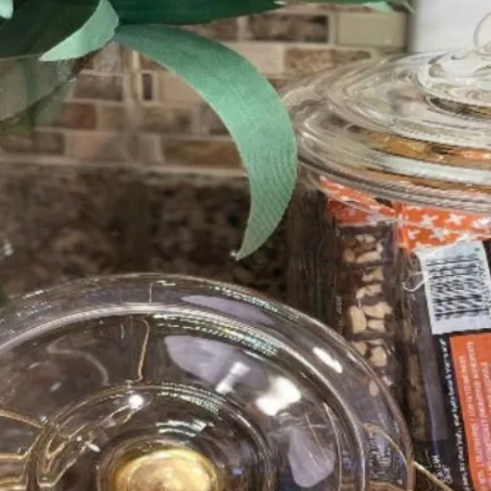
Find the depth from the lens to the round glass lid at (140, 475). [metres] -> Approximately 0.670 m.
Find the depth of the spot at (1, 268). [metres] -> Approximately 0.732 m.
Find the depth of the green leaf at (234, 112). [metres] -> Approximately 0.626 m.
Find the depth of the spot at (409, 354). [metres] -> Approximately 0.677 m.
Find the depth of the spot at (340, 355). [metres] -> Approximately 0.669 m.
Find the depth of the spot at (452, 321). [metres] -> Approximately 0.663 m.
